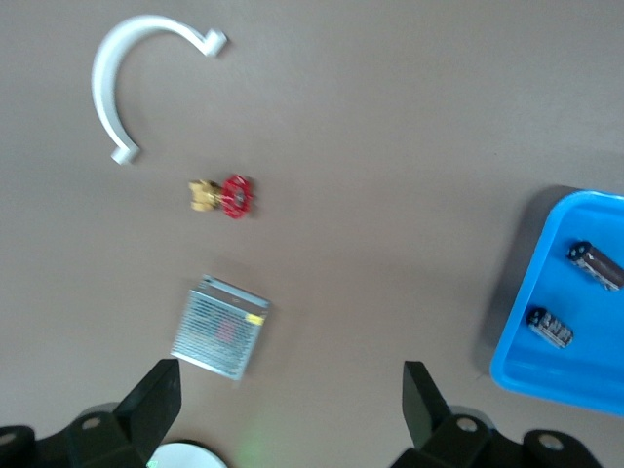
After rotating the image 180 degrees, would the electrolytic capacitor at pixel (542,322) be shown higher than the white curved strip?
Yes.
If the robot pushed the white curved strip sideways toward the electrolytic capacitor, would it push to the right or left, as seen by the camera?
Right.
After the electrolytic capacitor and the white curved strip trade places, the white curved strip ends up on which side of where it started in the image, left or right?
Right.
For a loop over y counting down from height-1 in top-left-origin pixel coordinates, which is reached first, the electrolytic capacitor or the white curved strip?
The electrolytic capacitor.
